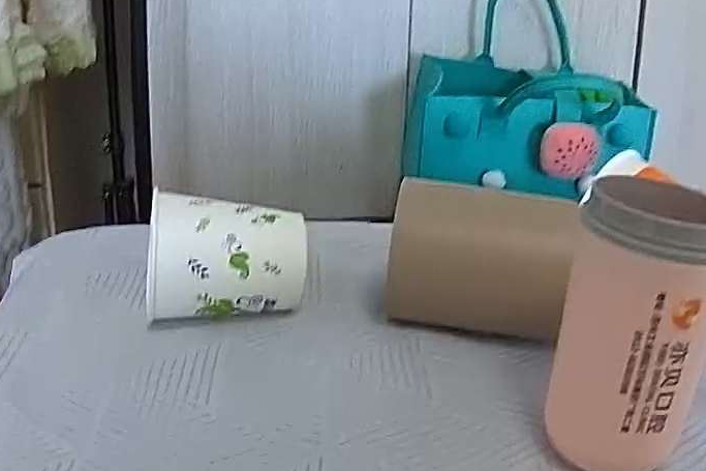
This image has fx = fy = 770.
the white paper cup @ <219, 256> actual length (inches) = 3.2
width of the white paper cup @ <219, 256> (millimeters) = 58
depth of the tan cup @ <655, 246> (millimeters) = 247
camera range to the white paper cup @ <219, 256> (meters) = 0.380
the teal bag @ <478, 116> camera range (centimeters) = 83.4
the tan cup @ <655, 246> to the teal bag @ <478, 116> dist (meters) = 0.629
